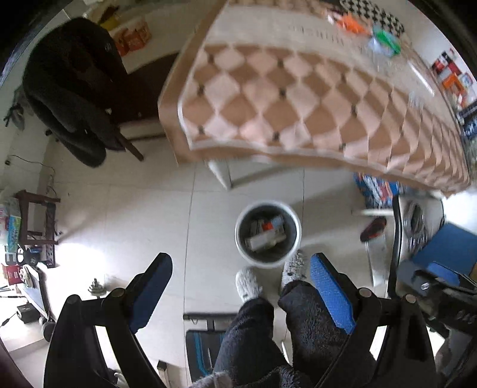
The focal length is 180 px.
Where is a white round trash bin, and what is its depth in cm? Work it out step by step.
Pixel: (293, 246)
Edges: (234, 234), (301, 234)
Apparent size = 301 - 234 = 67 px
Physical size ≈ 24.5 cm
Distance = focal length * physical size / apparent size = 180 * 24.5 / 67 = 65.8 cm
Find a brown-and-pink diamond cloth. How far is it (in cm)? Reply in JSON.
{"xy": [297, 102], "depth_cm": 21.1}
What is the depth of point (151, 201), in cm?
93.2
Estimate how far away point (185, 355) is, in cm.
79.5
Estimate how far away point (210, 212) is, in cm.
91.8
